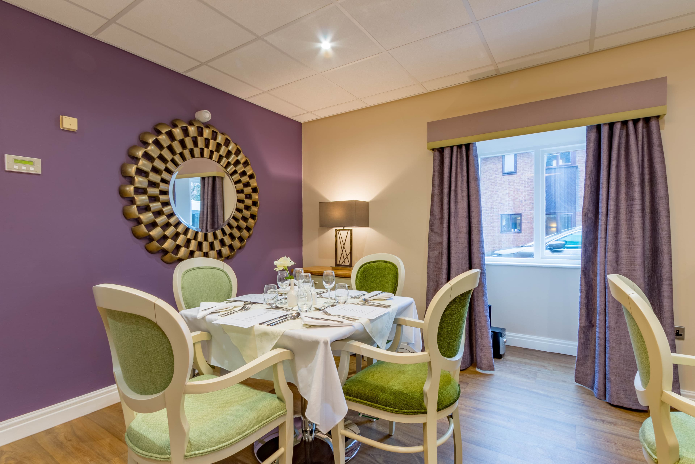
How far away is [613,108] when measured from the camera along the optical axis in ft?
8.46

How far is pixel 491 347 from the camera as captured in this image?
3.04 m

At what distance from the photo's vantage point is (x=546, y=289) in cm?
356

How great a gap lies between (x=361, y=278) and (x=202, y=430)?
5.79 ft

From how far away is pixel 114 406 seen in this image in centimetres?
253

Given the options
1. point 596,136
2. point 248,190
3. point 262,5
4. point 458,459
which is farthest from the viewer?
point 248,190

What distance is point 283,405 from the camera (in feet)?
4.90

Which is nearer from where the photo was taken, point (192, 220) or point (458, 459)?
point (458, 459)

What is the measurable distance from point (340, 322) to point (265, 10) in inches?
77.2

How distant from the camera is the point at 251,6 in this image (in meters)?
2.13

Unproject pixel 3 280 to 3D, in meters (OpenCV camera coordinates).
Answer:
(-2.11, 0.30, 2.10)

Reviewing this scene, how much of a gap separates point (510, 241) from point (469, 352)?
1.46 m

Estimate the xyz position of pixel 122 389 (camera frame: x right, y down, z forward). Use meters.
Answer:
(-0.85, 0.59, 1.29)

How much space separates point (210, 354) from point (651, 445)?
6.55 ft

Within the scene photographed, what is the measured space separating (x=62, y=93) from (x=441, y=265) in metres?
3.26

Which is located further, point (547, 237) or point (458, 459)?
point (547, 237)

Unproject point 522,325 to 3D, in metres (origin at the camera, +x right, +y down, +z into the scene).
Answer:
(1.87, 0.99, 3.66)

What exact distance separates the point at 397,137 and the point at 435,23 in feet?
4.68

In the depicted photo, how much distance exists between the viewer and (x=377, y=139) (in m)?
3.83

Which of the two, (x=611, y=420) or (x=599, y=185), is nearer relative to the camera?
(x=611, y=420)

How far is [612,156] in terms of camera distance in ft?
8.47

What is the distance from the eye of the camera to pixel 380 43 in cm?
256

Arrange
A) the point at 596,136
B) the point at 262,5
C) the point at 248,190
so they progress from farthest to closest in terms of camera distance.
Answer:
the point at 248,190, the point at 596,136, the point at 262,5
